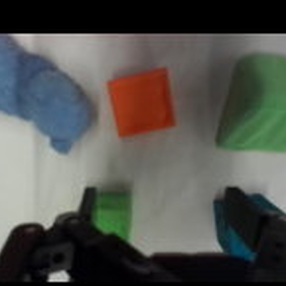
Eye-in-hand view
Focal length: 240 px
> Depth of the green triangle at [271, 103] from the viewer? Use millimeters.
232
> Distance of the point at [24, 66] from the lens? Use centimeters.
22.6
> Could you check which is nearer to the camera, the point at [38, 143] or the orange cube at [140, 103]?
orange cube at [140, 103]
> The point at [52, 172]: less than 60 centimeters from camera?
yes
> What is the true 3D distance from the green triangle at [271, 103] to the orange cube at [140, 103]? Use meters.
0.117
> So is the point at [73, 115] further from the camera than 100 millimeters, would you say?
yes
